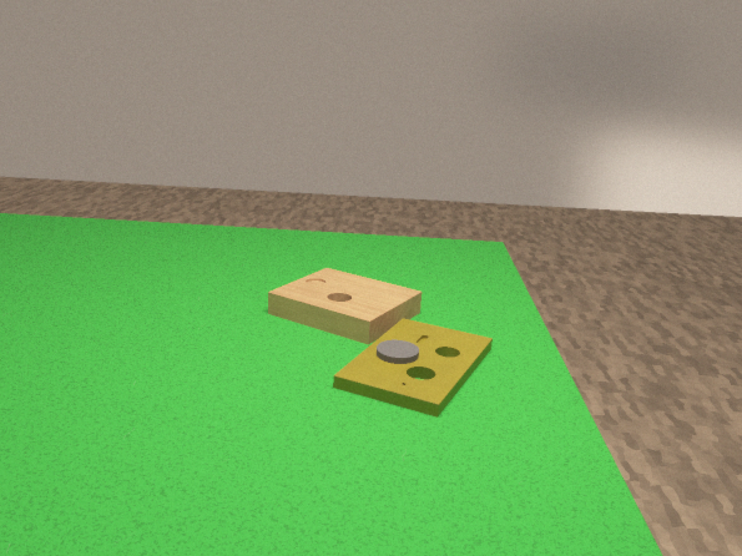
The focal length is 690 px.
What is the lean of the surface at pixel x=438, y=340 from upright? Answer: Approx. 89 deg.
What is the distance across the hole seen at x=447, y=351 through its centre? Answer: Approx. 3 centimeters.
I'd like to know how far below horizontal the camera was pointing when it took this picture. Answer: Approx. 19 deg.
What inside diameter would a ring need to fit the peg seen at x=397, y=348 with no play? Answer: Approx. 5 centimeters.
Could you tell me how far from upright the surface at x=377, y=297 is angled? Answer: Approx. 90 deg.
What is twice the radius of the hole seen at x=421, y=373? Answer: Approx. 4 centimeters.
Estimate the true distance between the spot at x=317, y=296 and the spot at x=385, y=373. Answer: Approx. 22 centimeters.
